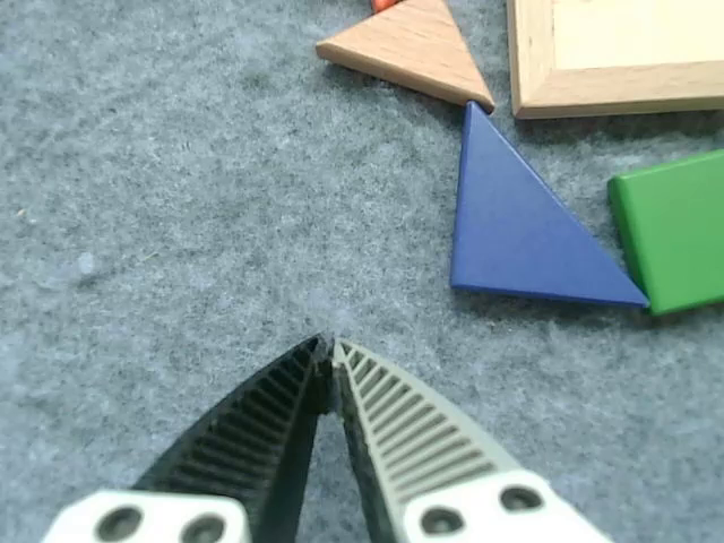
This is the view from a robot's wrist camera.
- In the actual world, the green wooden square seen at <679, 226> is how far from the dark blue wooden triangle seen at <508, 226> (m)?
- 0.039 m
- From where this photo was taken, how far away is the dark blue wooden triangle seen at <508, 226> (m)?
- 0.122 m
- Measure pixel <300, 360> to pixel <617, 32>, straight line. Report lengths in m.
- 0.111 m
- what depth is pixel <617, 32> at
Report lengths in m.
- 0.125 m
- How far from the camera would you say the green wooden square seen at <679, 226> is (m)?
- 0.120 m
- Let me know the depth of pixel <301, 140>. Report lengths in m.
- 0.137 m
